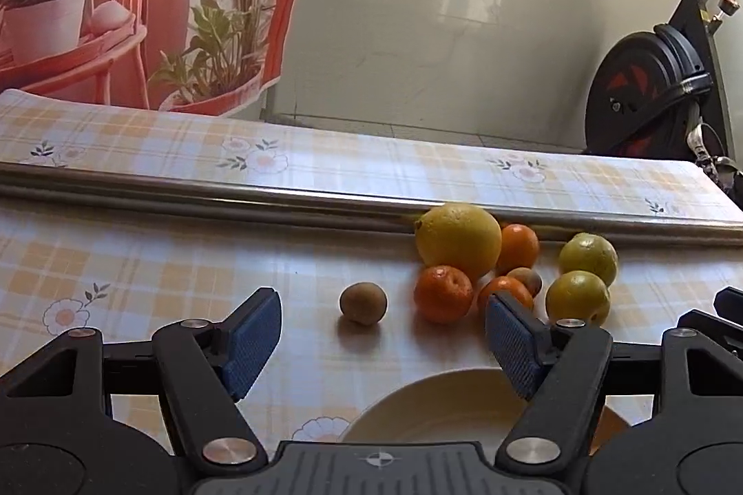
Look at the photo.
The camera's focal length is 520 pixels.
Operator: If a caption for this image read 'the orange at <442, 291> is on the right, the long steel tube is on the left', would the caption contain an error?
Options: no | yes
Robot: yes
Operator: Moving a pointer leftward across the image, is the long steel tube reached after the orange at <442, 291>?
Options: yes | no
Robot: no
